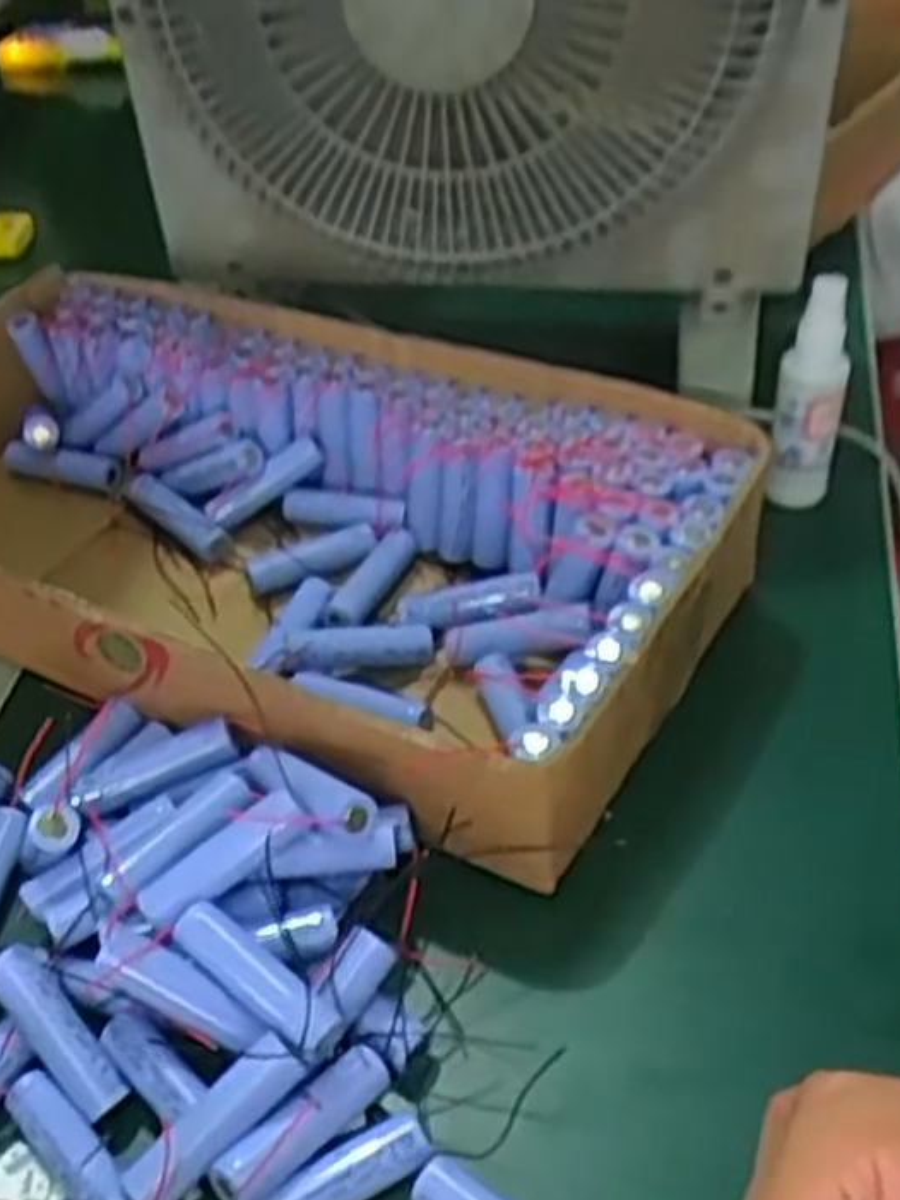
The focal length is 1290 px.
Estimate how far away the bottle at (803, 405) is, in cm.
61.5
